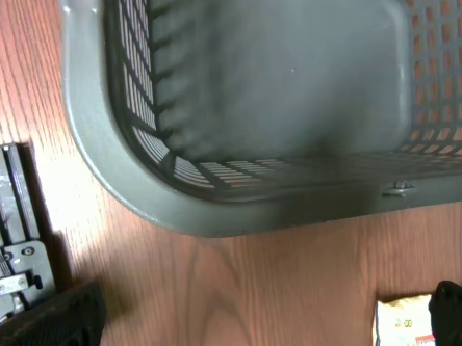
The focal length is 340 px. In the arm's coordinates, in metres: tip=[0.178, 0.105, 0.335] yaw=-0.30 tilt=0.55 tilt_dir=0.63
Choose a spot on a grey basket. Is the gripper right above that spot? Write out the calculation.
Grey basket: pixel (275, 110)
Going straight down, the gripper lands at: (207, 244)
Offset right in the picture ~ 0.129 m
Offset up in the picture ~ 0.117 m
Picture right, in the arm's axes = (cos(yaw), sin(yaw)) = (cos(-0.30), sin(-0.30)) = (0.955, -0.296)
Picture up, in the arm's axes = (-sin(yaw), cos(yaw)) = (0.296, 0.955)
Move = offset right * picture right + offset up * picture up = 0.129 * (0.955, -0.296) + 0.117 * (0.296, 0.955) = (0.158, 0.074) m
New position = tip + move = (0.178, 0.105) + (0.158, 0.074) = (0.336, 0.179) m
Length of the move = sqrt(0.158**2 + 0.074**2) = 0.174 m
Lined up (within 0.02 m)? 0.174 >= 0.02, so no
